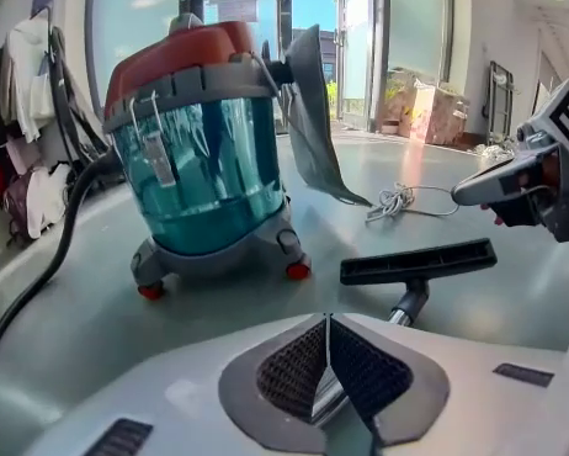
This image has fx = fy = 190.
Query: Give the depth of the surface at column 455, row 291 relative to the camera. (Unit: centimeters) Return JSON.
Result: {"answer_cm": 25.8}
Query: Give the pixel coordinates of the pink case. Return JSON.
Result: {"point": null}
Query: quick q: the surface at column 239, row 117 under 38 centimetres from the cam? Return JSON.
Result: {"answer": true}
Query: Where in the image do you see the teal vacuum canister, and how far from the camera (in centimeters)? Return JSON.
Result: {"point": [203, 154], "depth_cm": 23.6}
